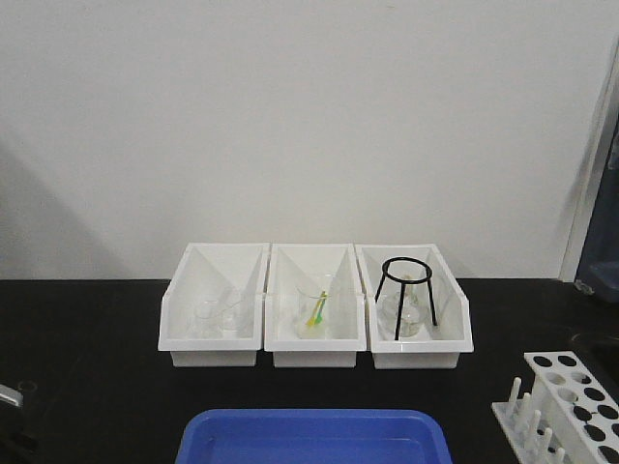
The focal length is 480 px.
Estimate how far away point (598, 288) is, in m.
0.91
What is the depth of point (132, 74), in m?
0.84
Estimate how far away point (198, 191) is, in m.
0.92
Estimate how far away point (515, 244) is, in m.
0.98
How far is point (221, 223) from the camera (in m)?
0.95
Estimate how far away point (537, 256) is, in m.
0.99
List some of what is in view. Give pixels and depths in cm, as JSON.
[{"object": "glass beaker with droppers", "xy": [314, 296], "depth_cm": 92.2}, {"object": "grey blue drying pegboard", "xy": [599, 266], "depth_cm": 95.0}, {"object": "clear glassware in left bin", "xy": [213, 317], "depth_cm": 85.6}, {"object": "black metal tripod stand", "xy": [385, 269], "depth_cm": 89.9}, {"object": "round glass flask", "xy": [411, 324], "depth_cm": 83.8}]
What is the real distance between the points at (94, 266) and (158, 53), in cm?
45.8
